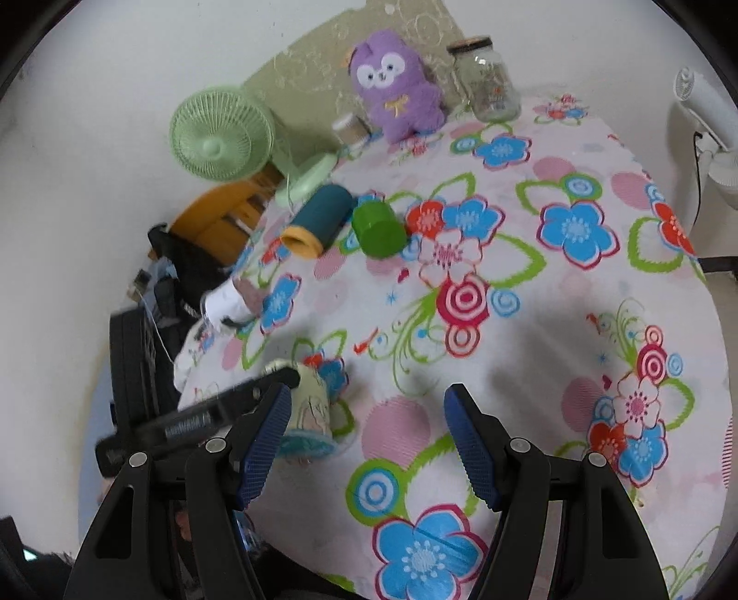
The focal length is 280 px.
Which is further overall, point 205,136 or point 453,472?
point 205,136

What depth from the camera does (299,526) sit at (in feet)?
0.655

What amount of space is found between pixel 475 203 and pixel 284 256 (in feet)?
1.010

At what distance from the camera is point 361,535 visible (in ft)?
0.564

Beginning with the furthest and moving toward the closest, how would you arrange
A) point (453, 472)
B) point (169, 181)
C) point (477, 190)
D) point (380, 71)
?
1. point (169, 181)
2. point (380, 71)
3. point (477, 190)
4. point (453, 472)

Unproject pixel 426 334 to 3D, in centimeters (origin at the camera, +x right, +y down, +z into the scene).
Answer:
(5.0, 1.6, 23.5)

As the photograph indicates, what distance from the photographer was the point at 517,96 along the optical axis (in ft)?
1.028

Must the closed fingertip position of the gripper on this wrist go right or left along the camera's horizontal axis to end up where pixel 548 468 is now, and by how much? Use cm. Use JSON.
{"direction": "right", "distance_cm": 5.1}

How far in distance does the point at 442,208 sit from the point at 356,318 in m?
0.159

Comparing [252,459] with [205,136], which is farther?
[205,136]

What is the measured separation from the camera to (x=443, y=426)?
0.189 meters

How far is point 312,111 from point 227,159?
0.237 metres

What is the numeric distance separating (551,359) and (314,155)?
2.222 ft

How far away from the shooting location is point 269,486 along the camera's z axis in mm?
239

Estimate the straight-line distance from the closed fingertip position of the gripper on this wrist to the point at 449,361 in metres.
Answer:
0.104

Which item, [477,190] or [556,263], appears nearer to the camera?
[556,263]

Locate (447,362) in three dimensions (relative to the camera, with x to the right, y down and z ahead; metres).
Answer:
(0.063, 0.036, 0.213)

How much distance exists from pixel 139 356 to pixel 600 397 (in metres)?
0.296

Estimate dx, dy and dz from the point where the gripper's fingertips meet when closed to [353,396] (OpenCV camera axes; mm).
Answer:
(-13, 35, 115)

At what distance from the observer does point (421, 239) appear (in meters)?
0.294

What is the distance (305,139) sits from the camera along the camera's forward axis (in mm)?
584

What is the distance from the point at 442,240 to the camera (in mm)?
278

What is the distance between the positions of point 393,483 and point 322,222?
314 millimetres

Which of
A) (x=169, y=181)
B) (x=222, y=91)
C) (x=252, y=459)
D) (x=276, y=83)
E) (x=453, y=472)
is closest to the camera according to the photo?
(x=252, y=459)

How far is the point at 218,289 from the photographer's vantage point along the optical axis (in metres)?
0.374

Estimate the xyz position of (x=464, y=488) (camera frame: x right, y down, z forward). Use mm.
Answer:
(66, 116, 157)

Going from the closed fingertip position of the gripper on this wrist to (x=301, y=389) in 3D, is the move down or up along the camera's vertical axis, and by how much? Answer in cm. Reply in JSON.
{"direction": "down", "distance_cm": 2.0}
